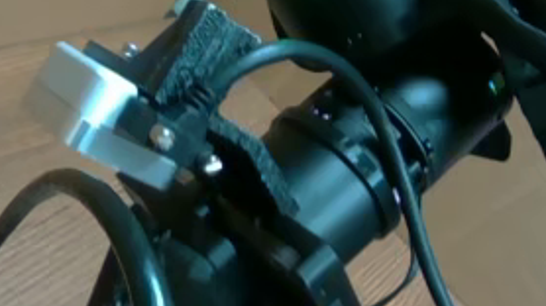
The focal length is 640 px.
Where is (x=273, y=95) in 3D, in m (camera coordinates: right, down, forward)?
(-0.003, -0.102, 1.139)

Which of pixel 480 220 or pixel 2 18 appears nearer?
pixel 2 18

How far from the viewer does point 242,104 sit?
3.562 feet

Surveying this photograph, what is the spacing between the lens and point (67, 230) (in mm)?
701

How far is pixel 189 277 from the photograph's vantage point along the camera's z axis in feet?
0.640

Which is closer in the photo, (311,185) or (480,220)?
(311,185)

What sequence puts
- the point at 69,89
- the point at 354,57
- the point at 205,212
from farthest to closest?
the point at 354,57 → the point at 205,212 → the point at 69,89

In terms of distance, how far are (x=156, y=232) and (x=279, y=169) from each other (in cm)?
4.8

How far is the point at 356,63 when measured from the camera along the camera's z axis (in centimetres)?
23.6

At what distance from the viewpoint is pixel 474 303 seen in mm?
1057

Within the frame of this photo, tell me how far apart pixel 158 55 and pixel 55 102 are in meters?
0.031

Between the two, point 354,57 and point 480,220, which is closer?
point 354,57

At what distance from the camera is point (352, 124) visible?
233mm

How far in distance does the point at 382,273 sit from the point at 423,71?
0.791m

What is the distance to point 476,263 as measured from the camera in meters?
1.038

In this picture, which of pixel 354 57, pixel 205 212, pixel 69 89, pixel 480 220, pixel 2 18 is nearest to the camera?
pixel 69 89

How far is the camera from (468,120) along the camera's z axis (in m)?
0.248

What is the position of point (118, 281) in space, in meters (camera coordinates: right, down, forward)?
(-0.052, 0.043, 0.209)

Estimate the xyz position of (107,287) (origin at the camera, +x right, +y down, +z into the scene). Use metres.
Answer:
(-0.057, 0.046, 0.212)

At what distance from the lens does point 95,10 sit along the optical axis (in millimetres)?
942

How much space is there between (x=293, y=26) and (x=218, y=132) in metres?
0.066

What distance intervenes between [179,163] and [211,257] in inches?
1.43

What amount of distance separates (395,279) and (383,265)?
2.6 centimetres
